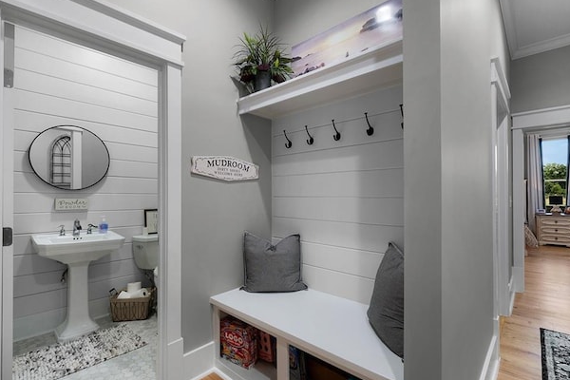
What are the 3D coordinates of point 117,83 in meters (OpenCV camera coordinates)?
(-1.76, -1.12, 2.91)

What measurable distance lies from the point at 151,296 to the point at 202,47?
94.4 inches

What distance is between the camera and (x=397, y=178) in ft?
5.47

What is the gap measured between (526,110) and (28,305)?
5305 millimetres

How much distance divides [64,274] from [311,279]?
2.28m

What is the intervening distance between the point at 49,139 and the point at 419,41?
3023 millimetres

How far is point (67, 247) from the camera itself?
2189 mm

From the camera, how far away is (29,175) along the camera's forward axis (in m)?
2.41

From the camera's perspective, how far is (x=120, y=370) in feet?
6.28

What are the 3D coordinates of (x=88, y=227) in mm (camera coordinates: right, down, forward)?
(-1892, 362, 2677)

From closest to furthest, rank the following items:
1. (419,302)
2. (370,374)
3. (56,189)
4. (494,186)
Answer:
(419,302)
(370,374)
(494,186)
(56,189)

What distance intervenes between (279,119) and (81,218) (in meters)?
2.14

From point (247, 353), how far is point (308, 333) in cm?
62

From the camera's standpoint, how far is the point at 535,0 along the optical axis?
240cm

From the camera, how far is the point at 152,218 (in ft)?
10.3

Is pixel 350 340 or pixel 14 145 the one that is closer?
pixel 350 340

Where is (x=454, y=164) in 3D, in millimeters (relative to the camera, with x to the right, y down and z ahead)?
(637, -94, 1041)

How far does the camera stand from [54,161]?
2523 millimetres

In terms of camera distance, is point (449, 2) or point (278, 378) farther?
point (278, 378)

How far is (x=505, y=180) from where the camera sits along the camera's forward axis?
2.68 m

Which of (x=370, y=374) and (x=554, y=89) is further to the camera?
(x=554, y=89)

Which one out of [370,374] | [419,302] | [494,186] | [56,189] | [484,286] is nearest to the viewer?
[419,302]

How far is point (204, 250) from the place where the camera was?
6.07 feet
